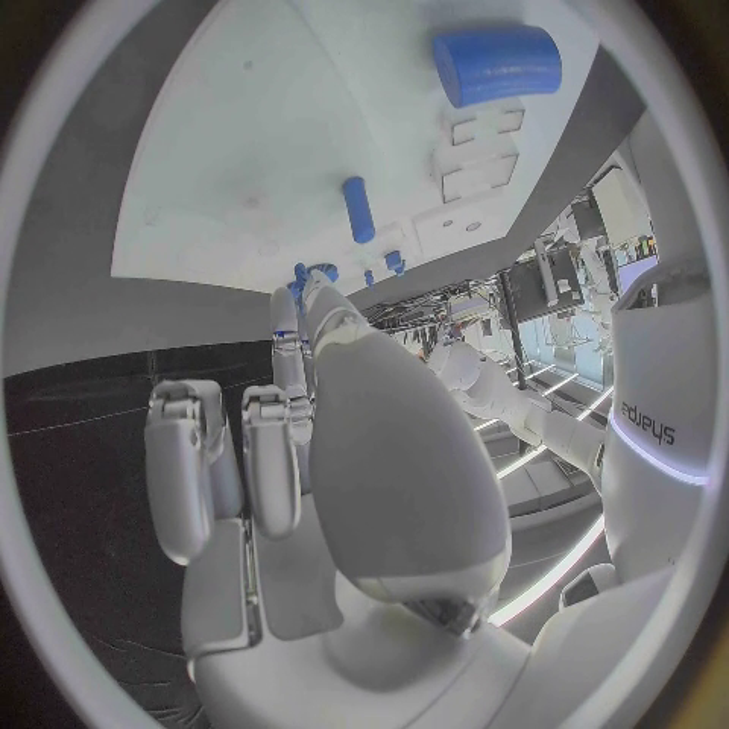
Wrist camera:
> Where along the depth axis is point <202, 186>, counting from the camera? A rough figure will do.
0.09m
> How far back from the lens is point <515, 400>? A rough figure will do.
0.44m
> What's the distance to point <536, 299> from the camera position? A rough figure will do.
1.01m
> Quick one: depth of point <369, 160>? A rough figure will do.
0.12m
